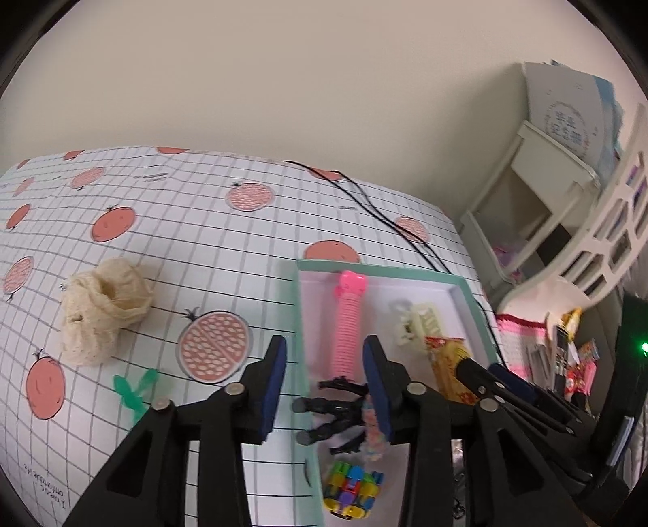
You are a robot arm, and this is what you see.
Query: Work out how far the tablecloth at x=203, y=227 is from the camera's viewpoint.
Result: 266 millimetres, roughly.
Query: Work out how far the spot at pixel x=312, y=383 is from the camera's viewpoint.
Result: 198 millimetres, roughly.
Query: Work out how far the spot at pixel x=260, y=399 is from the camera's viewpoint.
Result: 75 millimetres, roughly.
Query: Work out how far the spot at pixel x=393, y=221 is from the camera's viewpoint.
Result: 383 millimetres, roughly.
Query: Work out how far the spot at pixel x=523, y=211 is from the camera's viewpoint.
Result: 508 millimetres, roughly.
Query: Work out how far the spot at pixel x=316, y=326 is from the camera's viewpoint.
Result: 232 millimetres, roughly.
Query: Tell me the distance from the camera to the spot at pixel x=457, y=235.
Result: Estimated at 432 millimetres.
